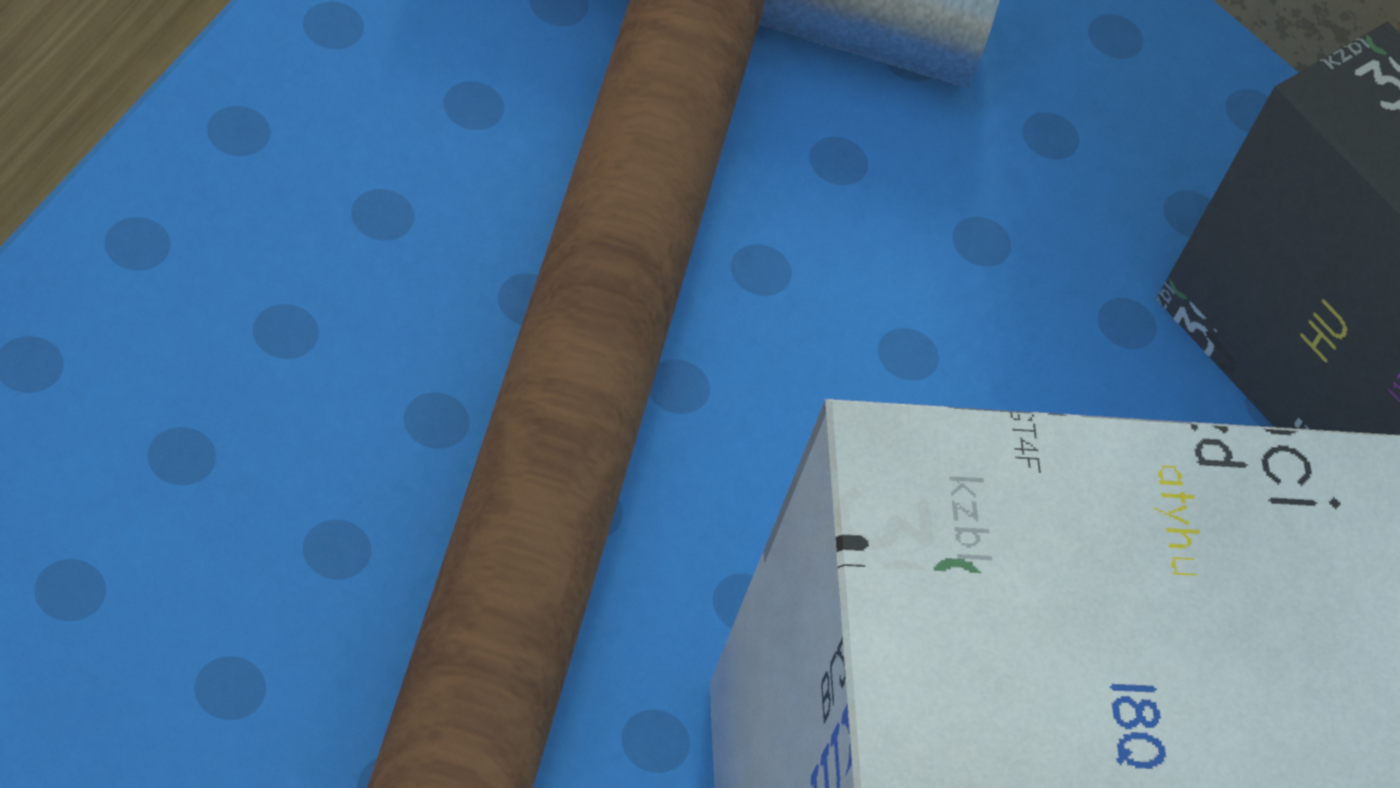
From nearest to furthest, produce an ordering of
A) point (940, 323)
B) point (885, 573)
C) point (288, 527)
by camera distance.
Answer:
point (885, 573) → point (288, 527) → point (940, 323)

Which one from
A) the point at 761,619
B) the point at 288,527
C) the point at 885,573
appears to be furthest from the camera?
the point at 288,527

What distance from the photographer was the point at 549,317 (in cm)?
48.7

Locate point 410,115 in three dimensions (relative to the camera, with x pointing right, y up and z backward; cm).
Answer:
(-5.4, 5.2, -53.4)

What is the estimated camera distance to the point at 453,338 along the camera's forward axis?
0.509m

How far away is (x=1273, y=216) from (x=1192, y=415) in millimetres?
45

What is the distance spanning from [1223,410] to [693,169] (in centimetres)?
11.0

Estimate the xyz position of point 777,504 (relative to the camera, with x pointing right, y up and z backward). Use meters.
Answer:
(0.014, -0.020, -0.502)

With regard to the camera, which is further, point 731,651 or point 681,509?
point 681,509

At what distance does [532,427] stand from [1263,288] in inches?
5.45

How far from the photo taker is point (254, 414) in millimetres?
493

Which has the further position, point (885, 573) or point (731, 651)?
point (731, 651)

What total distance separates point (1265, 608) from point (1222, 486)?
20mm

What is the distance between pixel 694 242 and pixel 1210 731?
163mm

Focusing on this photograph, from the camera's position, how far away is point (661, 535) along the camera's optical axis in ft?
1.623

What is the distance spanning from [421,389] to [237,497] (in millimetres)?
39

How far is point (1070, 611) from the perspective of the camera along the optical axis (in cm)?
39.2

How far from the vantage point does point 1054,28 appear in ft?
1.885

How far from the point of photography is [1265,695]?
390 mm

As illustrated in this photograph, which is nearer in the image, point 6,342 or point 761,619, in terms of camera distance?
point 761,619

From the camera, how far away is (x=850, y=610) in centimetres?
38.6

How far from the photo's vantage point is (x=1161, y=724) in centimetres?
38.5

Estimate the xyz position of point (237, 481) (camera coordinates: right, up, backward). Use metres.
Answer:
(-0.079, -0.015, -0.485)
